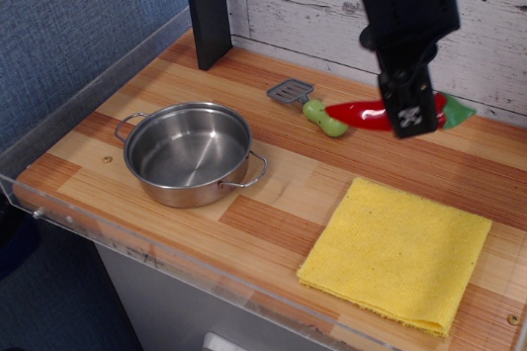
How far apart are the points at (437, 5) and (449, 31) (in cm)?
1.7
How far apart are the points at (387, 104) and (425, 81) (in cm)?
2.5
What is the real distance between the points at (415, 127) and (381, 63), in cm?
4.7
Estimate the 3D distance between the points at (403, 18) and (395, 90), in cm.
3.9
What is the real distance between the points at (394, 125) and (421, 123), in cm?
1.9
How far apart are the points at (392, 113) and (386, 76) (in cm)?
2.1
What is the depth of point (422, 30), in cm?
32.2
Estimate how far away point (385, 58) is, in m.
0.320
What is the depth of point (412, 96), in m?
0.313
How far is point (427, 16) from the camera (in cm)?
31.6
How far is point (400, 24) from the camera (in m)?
0.319
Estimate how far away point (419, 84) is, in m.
0.327
